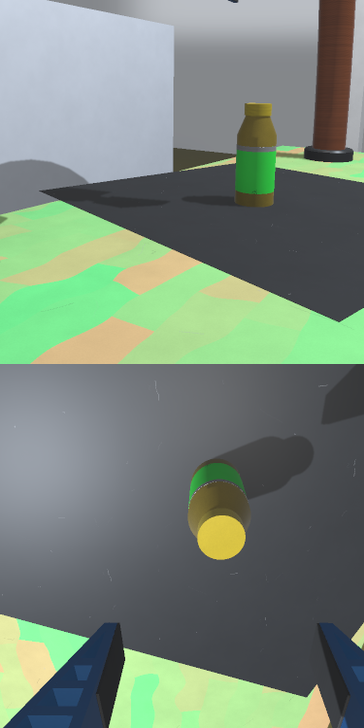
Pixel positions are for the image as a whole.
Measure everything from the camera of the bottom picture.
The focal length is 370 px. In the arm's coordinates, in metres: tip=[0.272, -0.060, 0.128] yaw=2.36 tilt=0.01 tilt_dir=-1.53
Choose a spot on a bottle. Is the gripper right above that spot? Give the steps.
Bottle: at (218, 509)
Going straight down, the gripper lands at: (211, 527)
Error right in the image: about 0.004 m
Error up in the image: about 0.007 m
Image right, in the arm's axes = (cos(yaw), sin(yaw)) = (cos(2.36), sin(2.36)) = (-0.710, 0.704)
Image up, in the arm's axes = (-sin(yaw), cos(yaw)) = (-0.704, -0.710)
Move = error right * image right + error up * image up = 0.004 * (-0.710, 0.704) + 0.007 * (-0.704, -0.710) = (-0.008, -0.002) m
New position = tip + move = (0.272, -0.060) + (-0.008, -0.002) = (0.264, -0.062) m
Length of the move = sqrt((-0.008)^2 + (-0.002)^2) = 0.008 m
Lined up (within 0.02 m)? 0.008 < 0.02, so yes
